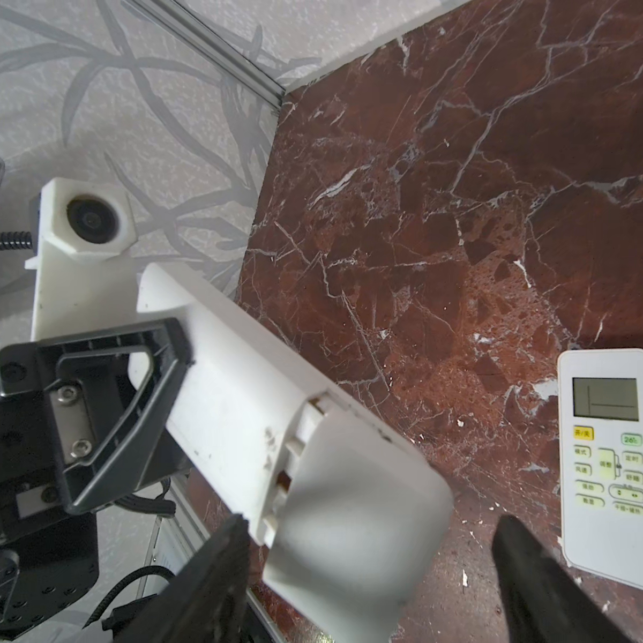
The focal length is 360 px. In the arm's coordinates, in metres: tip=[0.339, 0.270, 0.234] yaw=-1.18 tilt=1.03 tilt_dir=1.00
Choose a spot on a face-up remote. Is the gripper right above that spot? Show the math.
Face-up remote: pixel (613, 507)
Where the gripper would land: (362, 531)
Error right in the picture ≈ 0.016 m
Error up in the picture ≈ -0.013 m (measured in the arm's xy plane; from this camera angle, the point appears above the landing spot)
Picture right, in the arm's axes = (cos(yaw), sin(yaw)) = (cos(-1.18), sin(-1.18)) = (0.381, -0.925)
Picture up, in the arm's axes = (-sin(yaw), cos(yaw)) = (0.925, 0.381)
Move = error right × picture right + error up × picture up = 0.016 × (0.381, -0.925) + (-0.013) × (0.925, 0.381) = (-0.006, -0.020) m
Goal = tip + move = (0.339, 0.270) + (-0.006, -0.020) = (0.333, 0.250) m
Distance to move = √((-0.006)² + (-0.020)²) = 0.021 m
Lined up (within 0.02 m)? 0.021 ≥ 0.02, so no
